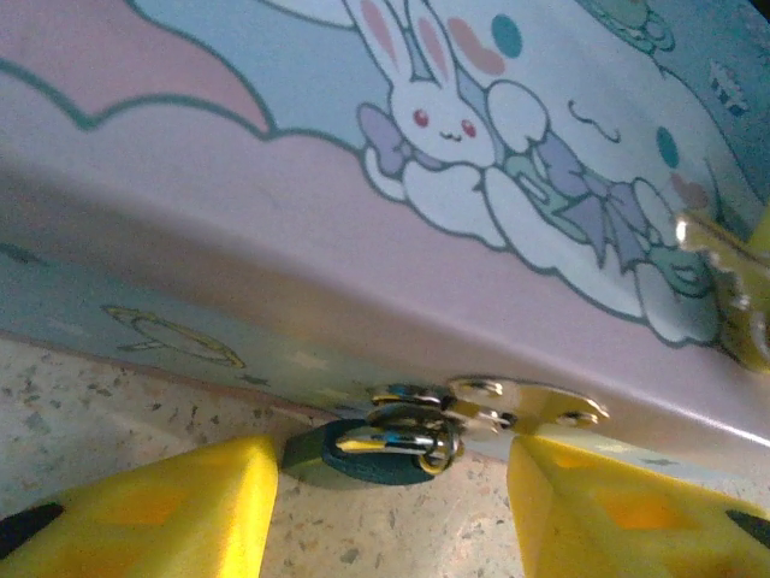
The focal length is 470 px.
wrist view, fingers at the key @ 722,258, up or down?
up
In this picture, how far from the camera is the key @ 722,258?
6.4 centimeters
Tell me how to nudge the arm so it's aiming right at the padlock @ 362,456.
left: 0.5 centimeters; up: 0.6 centimeters
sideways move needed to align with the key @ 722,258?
right: 4.6 centimeters
